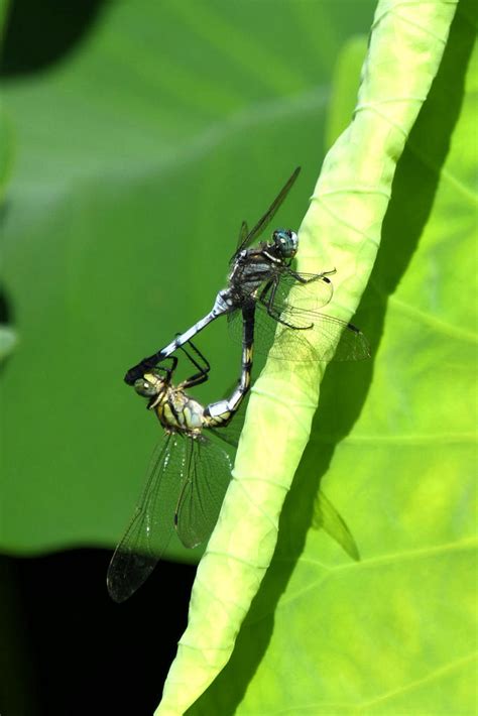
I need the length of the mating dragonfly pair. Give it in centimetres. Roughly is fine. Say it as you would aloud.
ten centimetres
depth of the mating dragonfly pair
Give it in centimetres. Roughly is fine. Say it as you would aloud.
thirty-three centimetres
